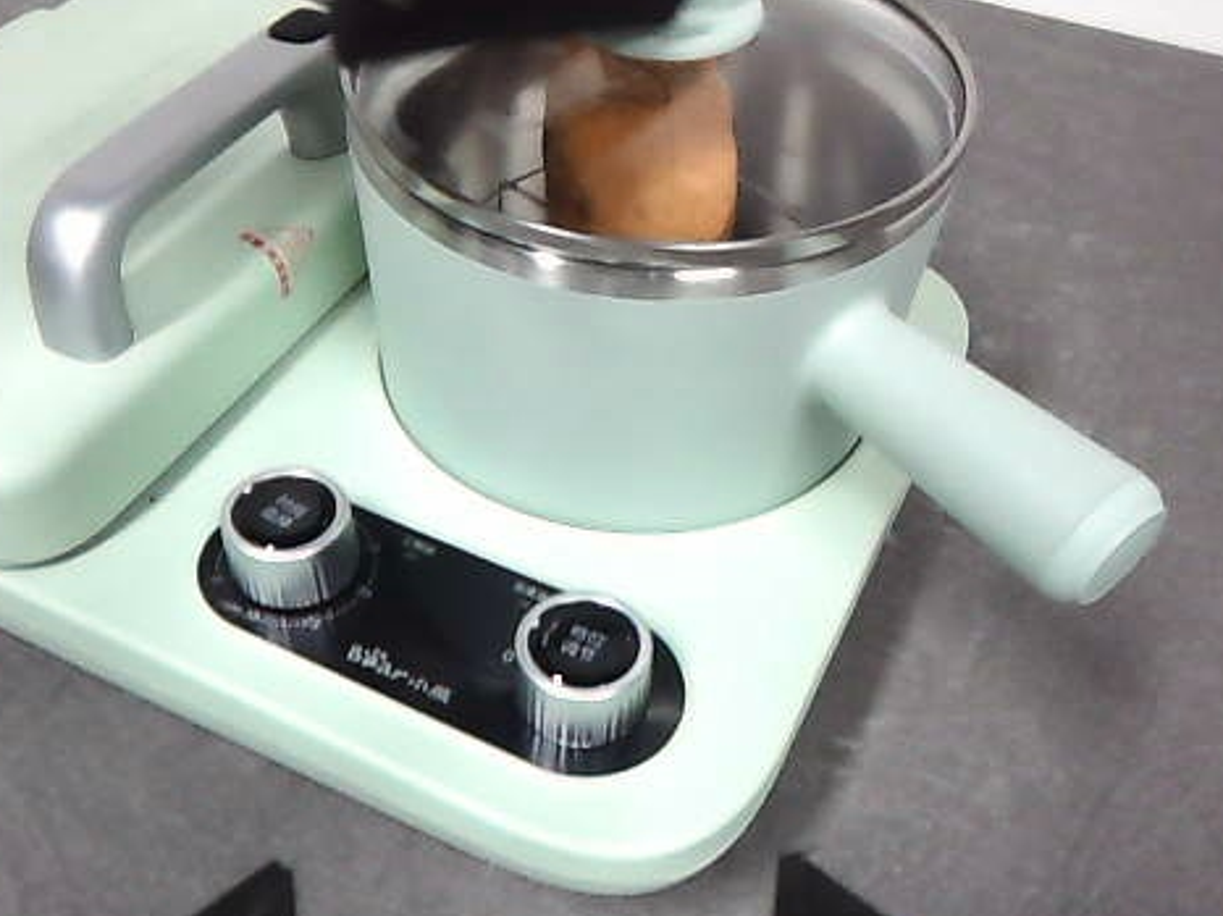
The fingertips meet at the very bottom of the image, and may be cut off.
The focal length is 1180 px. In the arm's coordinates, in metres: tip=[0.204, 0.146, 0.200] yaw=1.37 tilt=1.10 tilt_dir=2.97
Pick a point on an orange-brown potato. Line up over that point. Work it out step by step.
Orange-brown potato: at (644, 153)
Going straight down, the gripper lands: below the image
Error right in the image: about 0.027 m
Error up in the image: about 0.230 m
Image right, in the arm's axes = (cos(yaw), sin(yaw)) = (cos(1.37), sin(1.37)) = (0.199, 0.980)
Image up, in the arm's axes = (-sin(yaw), cos(yaw)) = (-0.980, 0.199)
Move = error right * image right + error up * image up = 0.027 * (0.199, 0.980) + 0.230 * (-0.980, 0.199) = (-0.220, 0.072) m
Target = tip + move = (0.204, 0.146) + (-0.220, 0.072) = (-0.016, 0.218) m
Length of the move = sqrt((-0.220)^2 + 0.072^2) = 0.231 m
Already lined up (within 0.02 m)? 0.231 >= 0.02, so no
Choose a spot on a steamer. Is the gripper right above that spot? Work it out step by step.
Steamer: at (612, 358)
Going straight down, the gripper lands: below the image
Error right in the image: about 0.016 m
Error up in the image: about 0.173 m
Image right, in the arm's axes = (cos(yaw), sin(yaw)) = (cos(1.37), sin(1.37)) = (0.199, 0.980)
Image up, in the arm's axes = (-sin(yaw), cos(yaw)) = (-0.980, 0.199)
Move = error right * image right + error up * image up = 0.016 * (0.199, 0.980) + 0.173 * (-0.980, 0.199) = (-0.166, 0.050) m
Target = tip + move = (0.204, 0.146) + (-0.166, 0.050) = (0.038, 0.196) m
Length of the move = sqrt((-0.166)^2 + 0.050^2) = 0.173 m
Lined up (within 0.02 m)? 0.173 >= 0.02, so no
